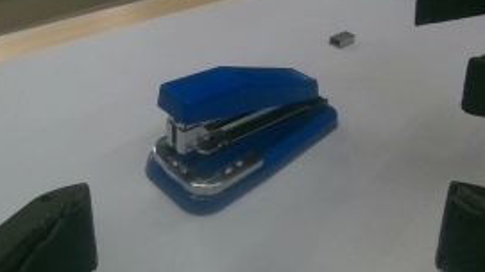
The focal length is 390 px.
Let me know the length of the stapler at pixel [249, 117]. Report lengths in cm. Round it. About 11 cm, I think.
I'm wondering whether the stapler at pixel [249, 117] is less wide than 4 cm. no
